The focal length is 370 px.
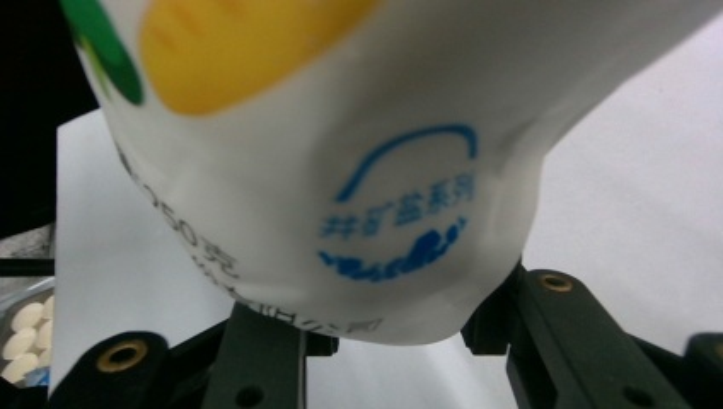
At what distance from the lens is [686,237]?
0.150 meters

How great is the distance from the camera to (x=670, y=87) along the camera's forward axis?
20.7 centimetres

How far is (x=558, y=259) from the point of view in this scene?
15.4 centimetres

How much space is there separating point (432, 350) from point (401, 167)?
116 mm

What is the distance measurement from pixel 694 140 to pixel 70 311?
320 mm

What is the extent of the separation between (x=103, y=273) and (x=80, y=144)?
5.59 inches

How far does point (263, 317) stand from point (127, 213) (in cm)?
19.8

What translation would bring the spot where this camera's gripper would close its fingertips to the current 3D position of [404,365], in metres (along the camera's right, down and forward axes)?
(0.008, 0.054, 0.027)

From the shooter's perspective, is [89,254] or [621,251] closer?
[621,251]

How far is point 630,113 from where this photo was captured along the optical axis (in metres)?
0.200

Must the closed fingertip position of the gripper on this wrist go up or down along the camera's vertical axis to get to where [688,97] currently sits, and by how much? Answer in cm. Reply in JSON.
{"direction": "up", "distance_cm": 6.4}

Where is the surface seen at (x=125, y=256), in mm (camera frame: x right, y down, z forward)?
(-128, 28, 200)

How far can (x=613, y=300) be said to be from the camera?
0.459ft

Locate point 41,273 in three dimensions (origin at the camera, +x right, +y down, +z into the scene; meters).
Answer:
(-0.927, 0.202, 1.069)

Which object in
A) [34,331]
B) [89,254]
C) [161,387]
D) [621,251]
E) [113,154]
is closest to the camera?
[161,387]

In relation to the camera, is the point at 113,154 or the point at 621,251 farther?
the point at 113,154

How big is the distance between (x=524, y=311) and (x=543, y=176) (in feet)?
0.432

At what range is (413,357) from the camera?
140mm

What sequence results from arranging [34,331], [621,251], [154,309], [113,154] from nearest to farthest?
[621,251]
[154,309]
[113,154]
[34,331]

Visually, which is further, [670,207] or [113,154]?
[113,154]

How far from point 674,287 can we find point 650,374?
117 mm

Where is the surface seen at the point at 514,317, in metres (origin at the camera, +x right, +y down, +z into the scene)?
(0.031, 0.023, 0.075)

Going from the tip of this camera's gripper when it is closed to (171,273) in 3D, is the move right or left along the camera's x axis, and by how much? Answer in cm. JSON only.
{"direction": "left", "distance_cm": 10.5}

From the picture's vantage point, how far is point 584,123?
7.92 inches

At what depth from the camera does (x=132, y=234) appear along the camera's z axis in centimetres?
20.9

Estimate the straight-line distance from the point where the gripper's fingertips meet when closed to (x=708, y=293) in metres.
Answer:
0.124

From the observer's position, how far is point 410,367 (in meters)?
0.138
